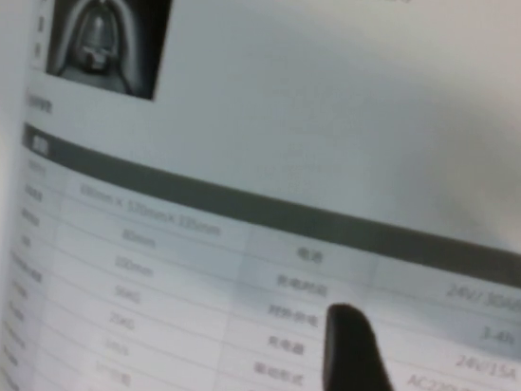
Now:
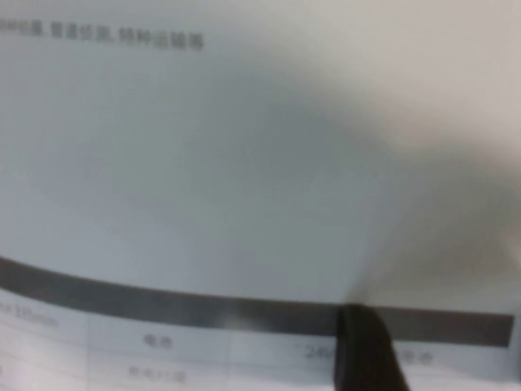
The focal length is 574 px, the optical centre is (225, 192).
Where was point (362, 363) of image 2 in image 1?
on the gripper
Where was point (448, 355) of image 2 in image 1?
out of view
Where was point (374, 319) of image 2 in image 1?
on the gripper
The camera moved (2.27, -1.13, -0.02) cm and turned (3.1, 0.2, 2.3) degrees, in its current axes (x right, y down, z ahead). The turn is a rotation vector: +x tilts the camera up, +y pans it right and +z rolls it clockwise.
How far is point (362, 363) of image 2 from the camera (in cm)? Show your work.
In image 1: it moves with the camera, so can't triangulate
Depth: about 9.2 cm
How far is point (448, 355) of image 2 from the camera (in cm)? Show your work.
In image 1: out of view, so can't triangulate
Depth: about 12.2 cm
